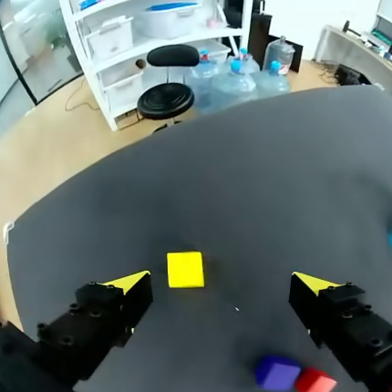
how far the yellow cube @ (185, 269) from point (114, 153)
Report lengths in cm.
20.0
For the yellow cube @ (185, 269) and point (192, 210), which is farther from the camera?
point (192, 210)
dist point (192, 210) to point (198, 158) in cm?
7.2
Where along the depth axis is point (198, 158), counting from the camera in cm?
24.5
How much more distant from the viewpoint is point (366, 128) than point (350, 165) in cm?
4.2
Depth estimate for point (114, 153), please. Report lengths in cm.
26.4
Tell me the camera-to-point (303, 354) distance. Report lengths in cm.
12.7
